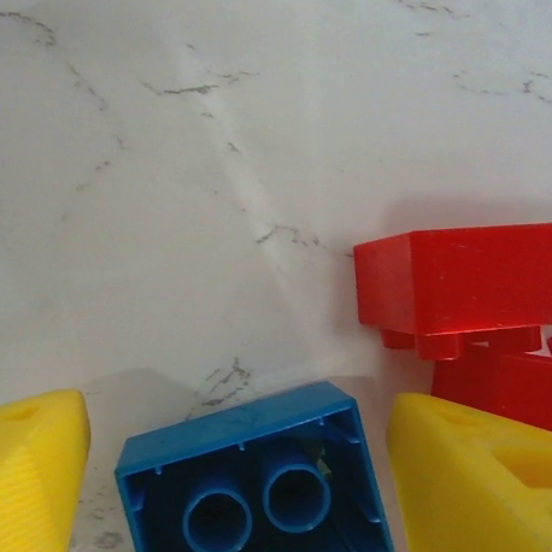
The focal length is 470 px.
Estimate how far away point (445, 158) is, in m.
0.119
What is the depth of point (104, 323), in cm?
10.9
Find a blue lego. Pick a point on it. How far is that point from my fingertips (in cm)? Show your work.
Where the fingertips would meet: pixel (238, 416), depth ≈ 9.5 cm
Blue lego: pixel (265, 479), depth ≈ 8.9 cm
Forward = object depth − fingertip depth = 8.9 − 9.5 = -0.6 cm
Right of the fingertips ≈ 0.5 cm
Down from the fingertips ≈ 1.0 cm
Total distance = √(forward² + right² + down²) = √((-0.6)² + 0.5² + 1.0²) = 1.3 cm
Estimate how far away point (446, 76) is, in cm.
12.0
